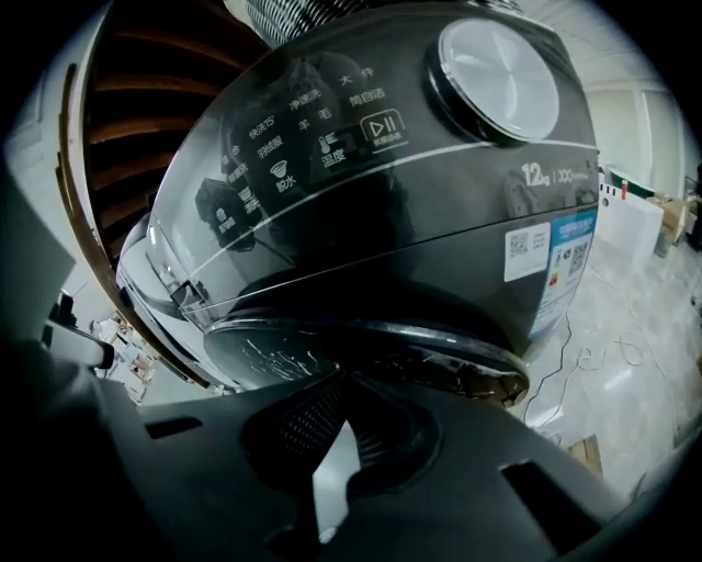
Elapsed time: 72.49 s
How far does the camera sit from pixel x=293, y=242? Seen from the camera, pixel x=293, y=242 lies at a depth of 97 mm.
Compare pixel x=234, y=283 with the control panel at pixel x=319, y=144: which one is closer to the camera? Between the control panel at pixel x=319, y=144 and pixel x=234, y=283, the nearer to the camera turns out to be the control panel at pixel x=319, y=144.
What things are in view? A washing machine, knob, stickers, woven basket, cables, gripper.
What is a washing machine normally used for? It is normally used for washing clothes.
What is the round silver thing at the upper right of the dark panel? It is a control knob.
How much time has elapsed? The elapsed time is 72.49 s.
